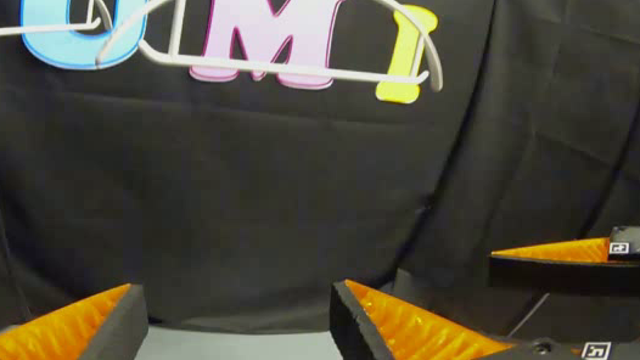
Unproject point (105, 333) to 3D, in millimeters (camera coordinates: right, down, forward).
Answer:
(-64, 61, 104)

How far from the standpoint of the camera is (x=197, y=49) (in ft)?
2.486

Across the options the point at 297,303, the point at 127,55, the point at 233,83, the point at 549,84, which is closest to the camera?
the point at 127,55

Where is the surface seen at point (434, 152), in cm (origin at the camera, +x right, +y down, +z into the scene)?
(35.7, -8.3, 116.6)

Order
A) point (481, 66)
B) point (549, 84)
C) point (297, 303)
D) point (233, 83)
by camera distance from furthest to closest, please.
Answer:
point (297, 303)
point (481, 66)
point (549, 84)
point (233, 83)

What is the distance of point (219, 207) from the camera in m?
0.955

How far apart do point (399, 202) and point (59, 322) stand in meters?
1.147

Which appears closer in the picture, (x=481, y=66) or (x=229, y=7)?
(x=229, y=7)

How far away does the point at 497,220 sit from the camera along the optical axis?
3.748 ft

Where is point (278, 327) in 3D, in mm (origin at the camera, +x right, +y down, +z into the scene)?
(-116, 578, 1241)

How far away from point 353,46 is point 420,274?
36.20 inches

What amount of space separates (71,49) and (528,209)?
1.263m

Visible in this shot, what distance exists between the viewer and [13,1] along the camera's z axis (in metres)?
0.534

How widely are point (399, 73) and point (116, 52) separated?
0.710 meters

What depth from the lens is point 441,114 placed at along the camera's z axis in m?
1.108

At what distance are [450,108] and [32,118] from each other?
111.8 centimetres

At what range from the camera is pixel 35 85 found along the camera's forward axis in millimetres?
631

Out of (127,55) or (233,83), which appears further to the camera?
(233,83)

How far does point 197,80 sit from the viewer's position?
769 mm

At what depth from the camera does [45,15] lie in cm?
58.0

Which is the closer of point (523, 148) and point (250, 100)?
point (250, 100)

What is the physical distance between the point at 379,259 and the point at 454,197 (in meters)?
0.338

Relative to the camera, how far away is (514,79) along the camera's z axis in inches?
41.39
